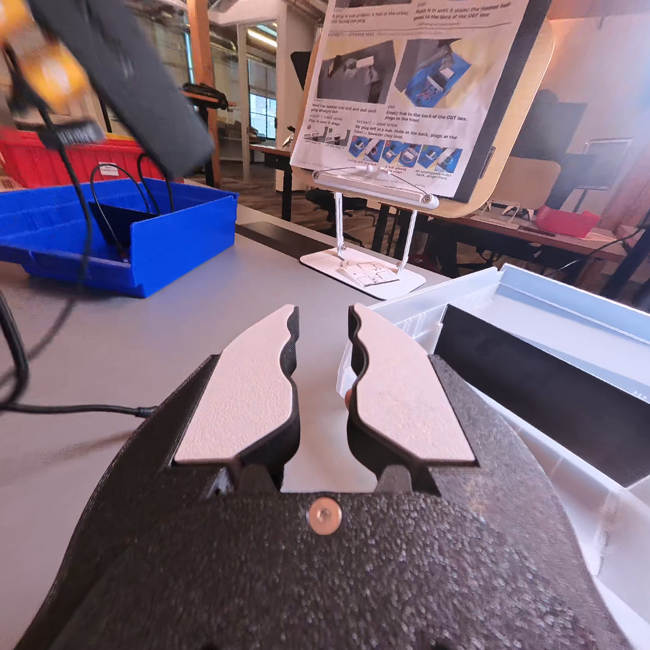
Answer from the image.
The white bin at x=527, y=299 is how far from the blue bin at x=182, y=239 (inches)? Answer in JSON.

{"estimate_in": 19.3}

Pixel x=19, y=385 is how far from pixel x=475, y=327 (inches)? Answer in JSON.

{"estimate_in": 16.2}

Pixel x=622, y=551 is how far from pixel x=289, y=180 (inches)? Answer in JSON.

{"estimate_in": 111.7}

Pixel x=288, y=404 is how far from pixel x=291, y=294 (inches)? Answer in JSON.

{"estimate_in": 14.6}

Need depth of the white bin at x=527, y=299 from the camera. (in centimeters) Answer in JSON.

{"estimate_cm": 35.5}

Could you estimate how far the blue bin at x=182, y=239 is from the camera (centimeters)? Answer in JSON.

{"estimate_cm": 41.2}

